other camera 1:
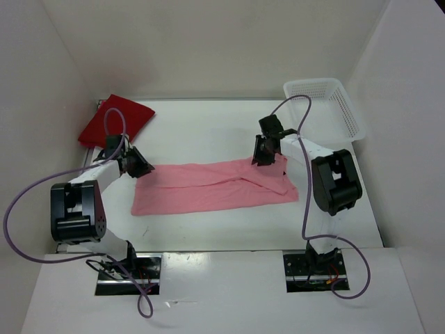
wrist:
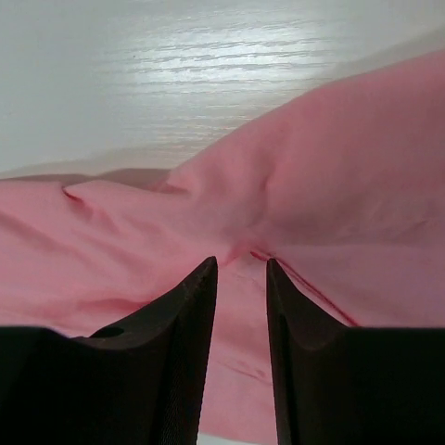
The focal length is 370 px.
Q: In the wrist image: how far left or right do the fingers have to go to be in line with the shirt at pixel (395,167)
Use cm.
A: right by 5.9
